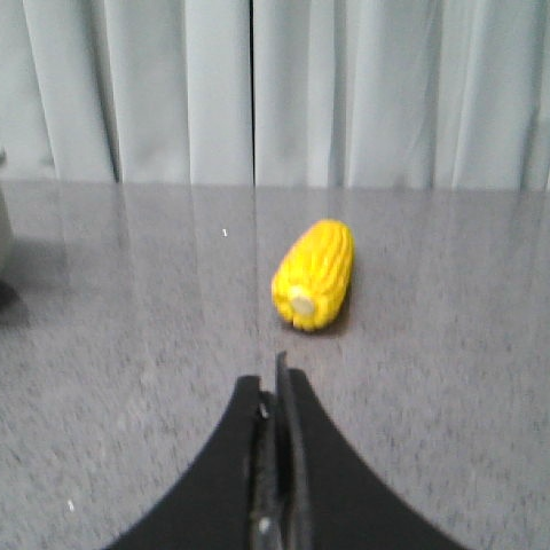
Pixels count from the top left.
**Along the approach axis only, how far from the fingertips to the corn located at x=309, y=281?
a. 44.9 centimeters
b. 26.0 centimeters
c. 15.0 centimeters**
b

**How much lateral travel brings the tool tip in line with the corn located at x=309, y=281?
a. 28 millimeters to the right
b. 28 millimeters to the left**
a

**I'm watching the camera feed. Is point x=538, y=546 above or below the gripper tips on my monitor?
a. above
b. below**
b

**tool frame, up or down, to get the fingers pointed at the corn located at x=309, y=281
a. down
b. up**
a

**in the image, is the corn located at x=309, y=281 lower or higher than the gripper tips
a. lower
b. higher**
b

